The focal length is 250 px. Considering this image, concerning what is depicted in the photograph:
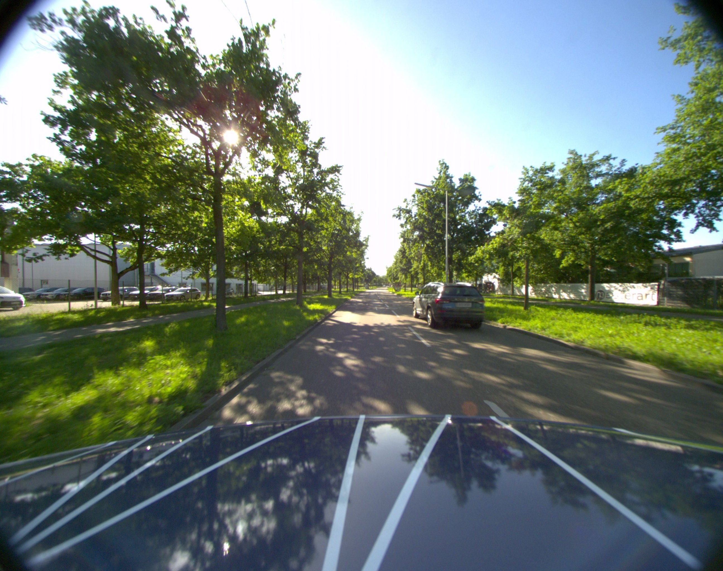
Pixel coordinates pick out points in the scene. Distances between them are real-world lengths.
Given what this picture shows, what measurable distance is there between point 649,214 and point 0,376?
2415cm

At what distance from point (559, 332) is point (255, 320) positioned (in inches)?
446

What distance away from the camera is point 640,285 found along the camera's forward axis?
19.1 metres

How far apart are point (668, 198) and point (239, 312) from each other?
21441 mm

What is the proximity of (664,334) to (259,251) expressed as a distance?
82.6 feet

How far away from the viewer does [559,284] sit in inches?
1094

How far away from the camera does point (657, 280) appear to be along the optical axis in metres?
21.6

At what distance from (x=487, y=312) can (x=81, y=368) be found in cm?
924

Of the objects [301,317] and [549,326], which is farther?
[301,317]

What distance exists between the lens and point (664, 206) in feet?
44.2

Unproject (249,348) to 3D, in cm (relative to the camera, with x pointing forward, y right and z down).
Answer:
(627, -280, 148)

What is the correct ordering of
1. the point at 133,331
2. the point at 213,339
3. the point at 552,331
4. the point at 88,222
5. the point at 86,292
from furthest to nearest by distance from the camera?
the point at 86,292 → the point at 88,222 → the point at 133,331 → the point at 552,331 → the point at 213,339

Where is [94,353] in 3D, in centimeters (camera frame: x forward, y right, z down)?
(576, -609, 148)

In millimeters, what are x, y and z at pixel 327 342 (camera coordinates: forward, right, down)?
(7672, -1087, 1639)

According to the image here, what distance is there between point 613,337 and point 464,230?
15.5 metres

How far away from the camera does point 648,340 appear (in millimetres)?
6760

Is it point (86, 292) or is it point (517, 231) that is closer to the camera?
point (517, 231)

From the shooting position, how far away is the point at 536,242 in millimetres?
12163

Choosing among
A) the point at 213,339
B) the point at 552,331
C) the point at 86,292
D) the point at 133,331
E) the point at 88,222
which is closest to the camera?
the point at 213,339

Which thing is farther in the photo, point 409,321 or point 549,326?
point 409,321

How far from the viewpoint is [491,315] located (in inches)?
268

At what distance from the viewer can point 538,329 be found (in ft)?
26.7

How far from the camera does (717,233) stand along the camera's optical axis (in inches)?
527
